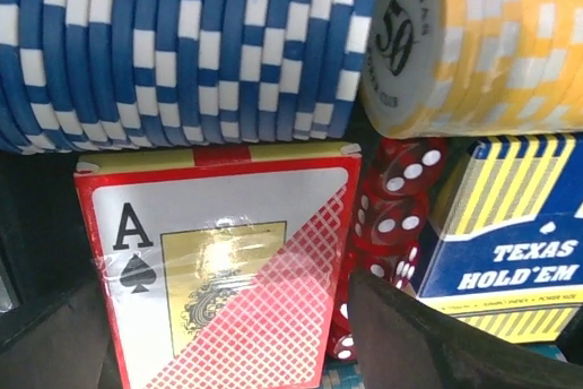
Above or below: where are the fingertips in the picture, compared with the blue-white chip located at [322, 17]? Below
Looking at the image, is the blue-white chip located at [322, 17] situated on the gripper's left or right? Right
